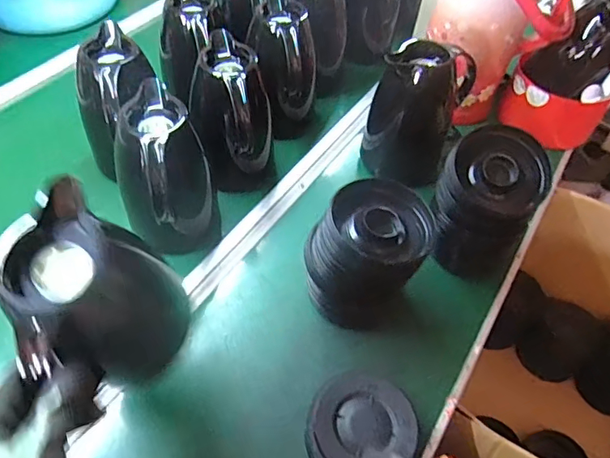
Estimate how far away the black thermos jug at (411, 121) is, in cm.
73.2
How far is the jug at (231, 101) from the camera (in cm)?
70.3
